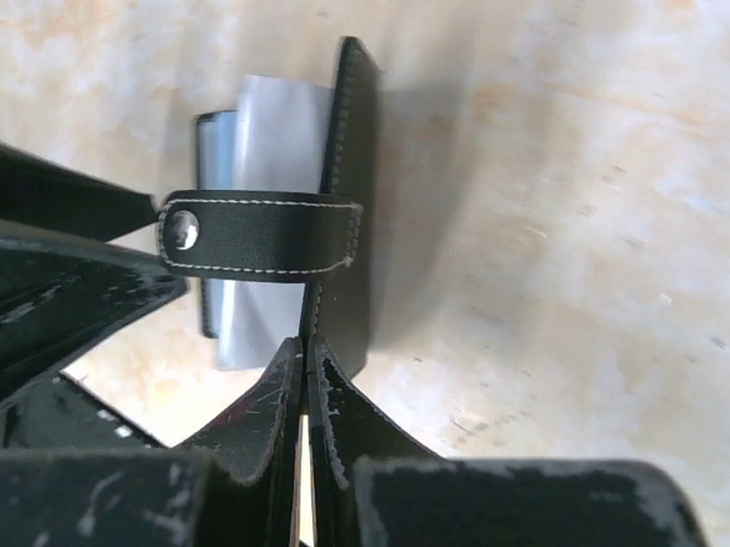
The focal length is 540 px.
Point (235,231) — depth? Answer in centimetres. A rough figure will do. 12cm
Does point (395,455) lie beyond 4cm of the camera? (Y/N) Y
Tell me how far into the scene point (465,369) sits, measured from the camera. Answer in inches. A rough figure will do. 8in
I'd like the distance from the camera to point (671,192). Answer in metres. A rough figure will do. 0.17m
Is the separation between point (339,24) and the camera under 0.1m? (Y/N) N
